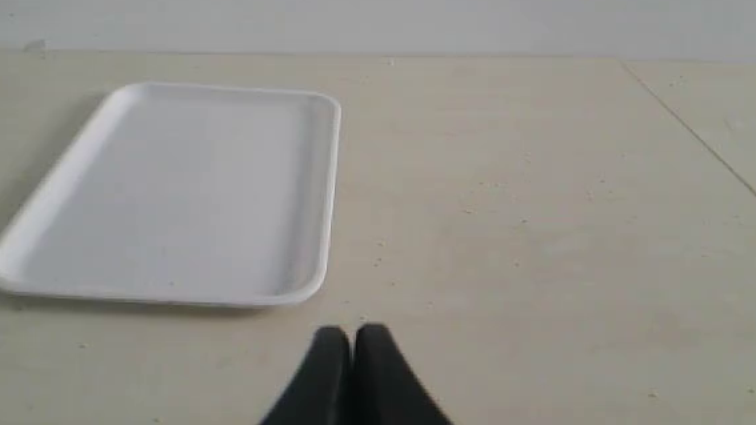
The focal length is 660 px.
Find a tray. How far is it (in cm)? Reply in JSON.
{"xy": [190, 195], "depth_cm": 45.9}
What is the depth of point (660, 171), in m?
0.513
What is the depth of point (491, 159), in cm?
51.8
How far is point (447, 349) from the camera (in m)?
0.353
